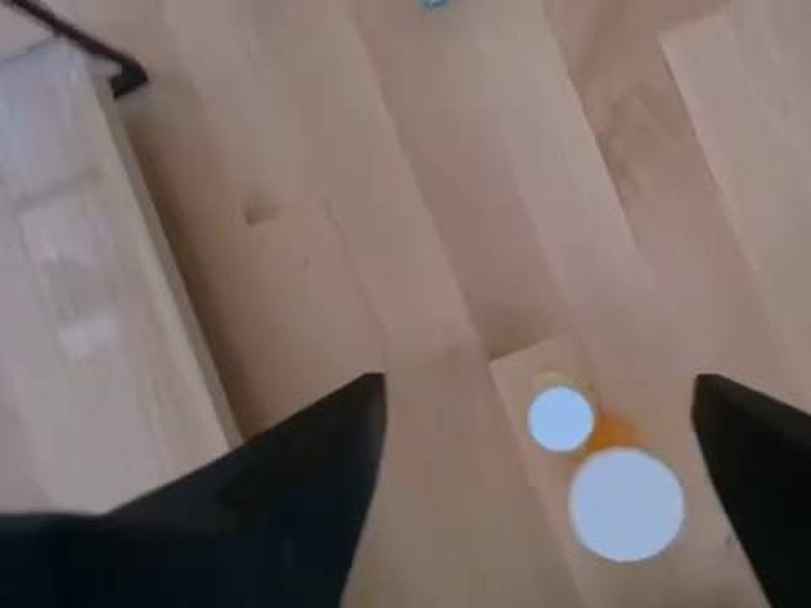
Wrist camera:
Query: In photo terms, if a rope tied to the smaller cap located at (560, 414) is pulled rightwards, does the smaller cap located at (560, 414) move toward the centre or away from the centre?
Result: away from the centre
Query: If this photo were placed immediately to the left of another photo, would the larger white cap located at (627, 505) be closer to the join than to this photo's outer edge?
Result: yes
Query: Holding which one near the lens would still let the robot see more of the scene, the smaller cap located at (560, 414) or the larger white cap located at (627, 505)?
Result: the smaller cap
